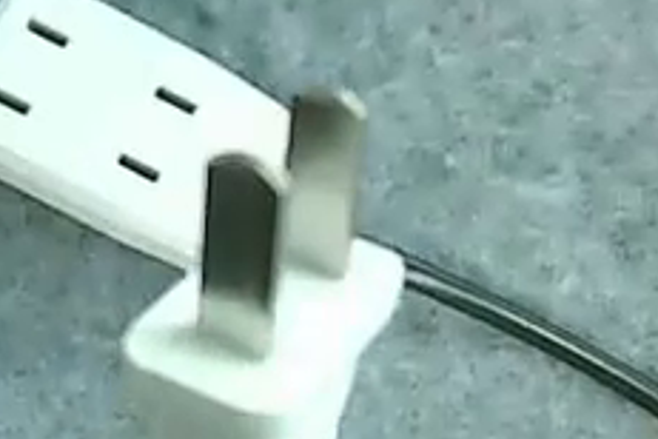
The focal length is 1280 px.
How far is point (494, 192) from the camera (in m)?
0.215
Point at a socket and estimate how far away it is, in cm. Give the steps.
Position in the image: (95, 109)
Opposite edges: (69, 215), (163, 36)
Size in the image = √((163 - 69)² + (215 - 36)²) = 202 px
Real size ≈ 3.1 cm
Distance = focal length · real size / size in the image = 1280 · 3.1 / 202 = 19.6 cm
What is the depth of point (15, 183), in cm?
19.6
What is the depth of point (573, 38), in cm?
21.9
